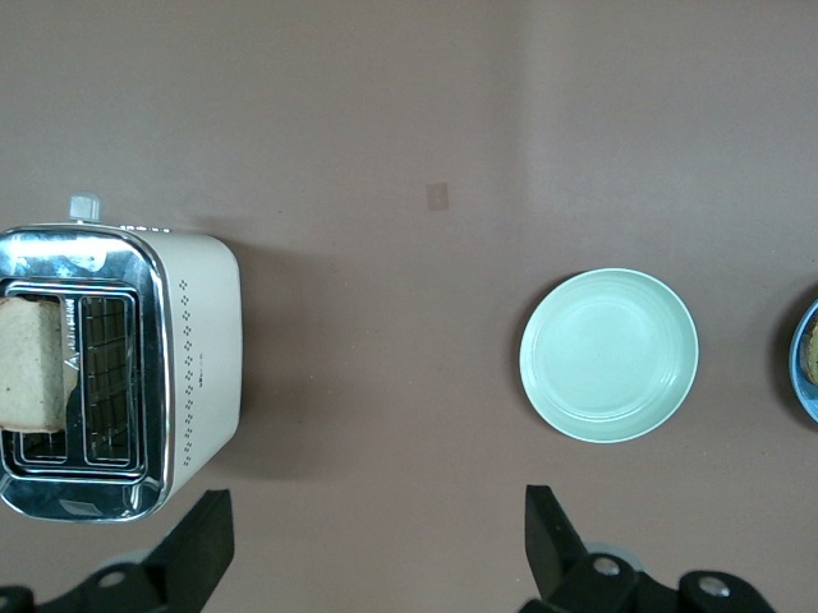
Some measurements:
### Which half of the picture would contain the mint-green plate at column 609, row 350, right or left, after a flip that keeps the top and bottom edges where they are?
left

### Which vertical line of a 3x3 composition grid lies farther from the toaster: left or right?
right

